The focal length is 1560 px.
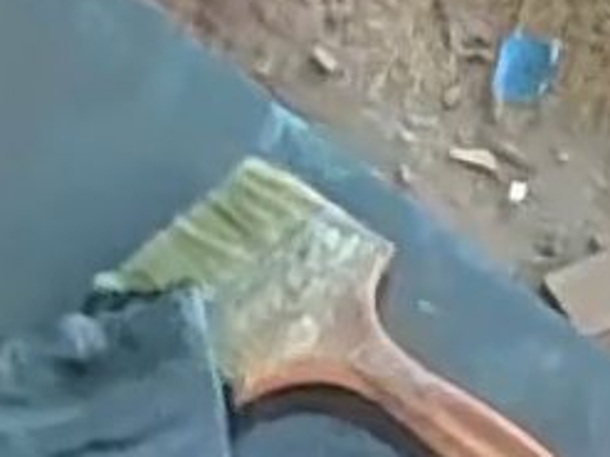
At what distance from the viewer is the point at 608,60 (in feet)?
5.756

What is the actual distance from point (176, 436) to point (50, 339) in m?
0.063

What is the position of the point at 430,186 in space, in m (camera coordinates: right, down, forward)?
(0.132, -0.044, 1.635)

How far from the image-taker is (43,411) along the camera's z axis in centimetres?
52.6

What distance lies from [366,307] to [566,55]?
1.236m

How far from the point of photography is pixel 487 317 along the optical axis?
57.8 cm

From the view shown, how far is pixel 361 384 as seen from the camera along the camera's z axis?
0.550 metres

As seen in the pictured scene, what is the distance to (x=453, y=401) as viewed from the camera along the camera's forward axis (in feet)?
1.766

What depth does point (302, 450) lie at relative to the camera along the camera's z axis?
54.0 cm

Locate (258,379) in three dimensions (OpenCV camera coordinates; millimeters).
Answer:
(-16, 53, 548)

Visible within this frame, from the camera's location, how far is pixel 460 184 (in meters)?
1.647

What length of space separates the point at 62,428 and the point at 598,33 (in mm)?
1332

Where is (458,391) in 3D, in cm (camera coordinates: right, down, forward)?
(5.3, 5.7, 54.2)

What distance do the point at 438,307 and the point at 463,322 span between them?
11mm

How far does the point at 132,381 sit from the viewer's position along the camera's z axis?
523mm

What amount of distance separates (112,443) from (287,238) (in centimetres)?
10.8

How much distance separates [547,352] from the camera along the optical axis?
1.854 ft
